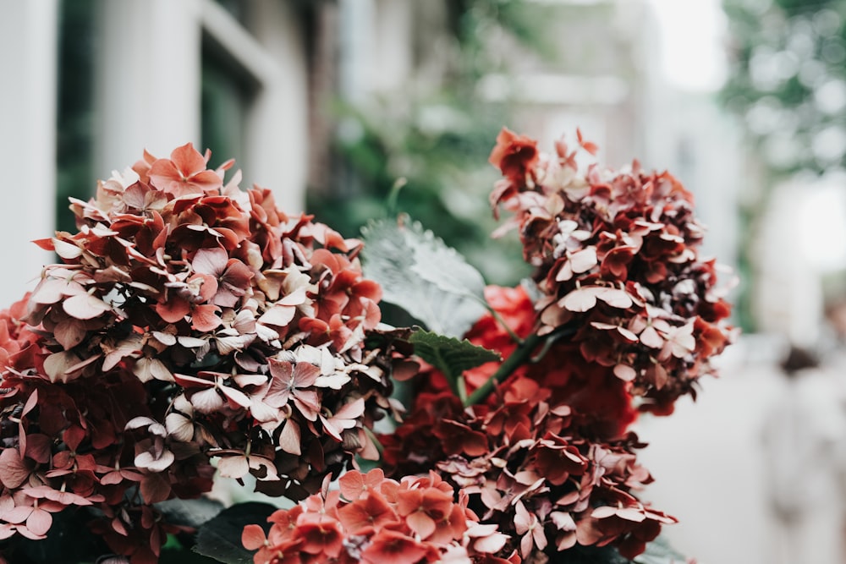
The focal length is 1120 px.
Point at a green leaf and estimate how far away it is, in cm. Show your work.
Position in the image: (423, 276)
Endpoints: (365, 227), (476, 320)
Size in pixels = √((476 - 365)² + (320 - 227)²) = 145 px
Physical size ≈ 8.1 cm
Distance = focal length · physical size / size in pixels = 1120 · 8.1 / 145 = 62.6 cm
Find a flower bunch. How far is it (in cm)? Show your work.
Position in the image: (617, 264)
Endpoints: (505, 129), (698, 375)
Size in pixels = √((698 - 505)² + (375 - 129)²) = 313 px
Physical size ≈ 16.0 cm
Distance = focal length · physical size / size in pixels = 1120 · 16.0 / 313 = 57.3 cm
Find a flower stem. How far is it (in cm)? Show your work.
Position in the image: (520, 359)
Endpoints: (464, 403), (572, 321)
Size in pixels = √((572 - 464)² + (403 - 321)²) = 136 px
Physical size ≈ 7.4 cm
Distance = focal length · physical size / size in pixels = 1120 · 7.4 / 136 = 60.9 cm
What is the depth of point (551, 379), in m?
0.602
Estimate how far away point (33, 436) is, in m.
0.513
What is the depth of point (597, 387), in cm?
60.4
